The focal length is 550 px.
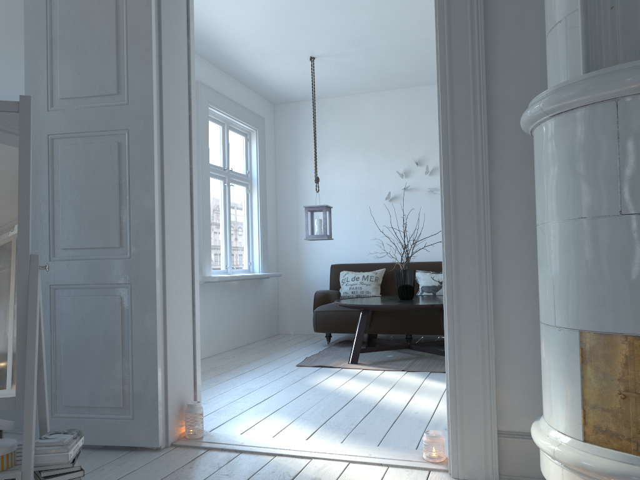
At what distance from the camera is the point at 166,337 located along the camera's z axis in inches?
103

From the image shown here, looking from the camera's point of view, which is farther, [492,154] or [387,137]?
[387,137]

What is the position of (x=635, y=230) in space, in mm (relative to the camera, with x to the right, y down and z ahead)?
(827, -50, 1450)

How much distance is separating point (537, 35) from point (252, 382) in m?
2.88

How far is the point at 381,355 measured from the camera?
4.95 meters

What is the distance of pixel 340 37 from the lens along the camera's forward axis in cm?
484

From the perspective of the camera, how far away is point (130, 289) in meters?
2.56

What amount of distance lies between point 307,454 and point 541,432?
1059mm

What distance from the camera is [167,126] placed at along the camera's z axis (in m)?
2.66

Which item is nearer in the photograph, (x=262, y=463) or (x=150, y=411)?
(x=262, y=463)

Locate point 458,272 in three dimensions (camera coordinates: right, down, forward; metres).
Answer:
(0.53, 0.09, 2.14)

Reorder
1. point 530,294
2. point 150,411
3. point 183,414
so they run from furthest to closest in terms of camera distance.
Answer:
point 183,414 → point 150,411 → point 530,294

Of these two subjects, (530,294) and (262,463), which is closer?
(530,294)

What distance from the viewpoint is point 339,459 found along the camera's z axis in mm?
2343

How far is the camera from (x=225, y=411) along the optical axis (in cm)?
320

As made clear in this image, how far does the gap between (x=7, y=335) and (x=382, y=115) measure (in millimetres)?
5115

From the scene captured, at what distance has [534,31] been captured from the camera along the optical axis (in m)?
2.11

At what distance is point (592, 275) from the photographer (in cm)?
154

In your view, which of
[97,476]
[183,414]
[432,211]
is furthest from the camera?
[432,211]

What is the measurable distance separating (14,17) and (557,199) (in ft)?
9.50

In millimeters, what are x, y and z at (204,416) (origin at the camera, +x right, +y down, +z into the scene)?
(-647, 934, 3110)

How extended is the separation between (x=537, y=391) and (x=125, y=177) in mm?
1996

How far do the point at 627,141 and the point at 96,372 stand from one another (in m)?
2.33
